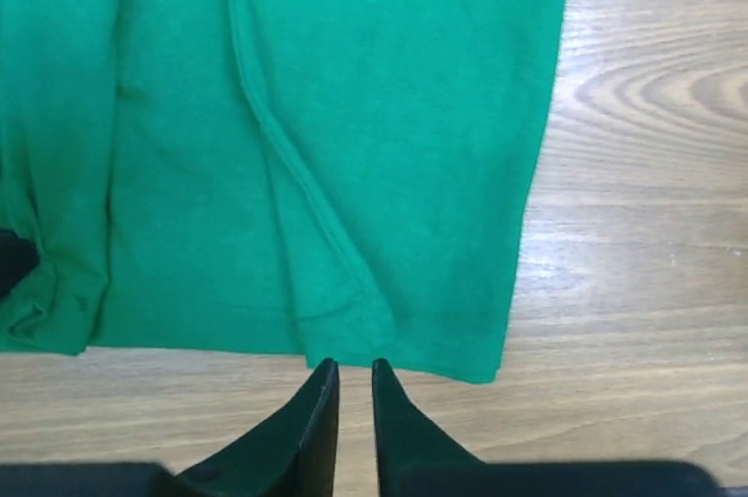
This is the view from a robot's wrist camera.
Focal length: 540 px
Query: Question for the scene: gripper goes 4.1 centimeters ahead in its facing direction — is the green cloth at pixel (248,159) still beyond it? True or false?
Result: true
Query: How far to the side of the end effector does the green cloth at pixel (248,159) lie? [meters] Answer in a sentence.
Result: The lateral offset of the green cloth at pixel (248,159) from the gripper fingertips is 0.041 meters to the left.
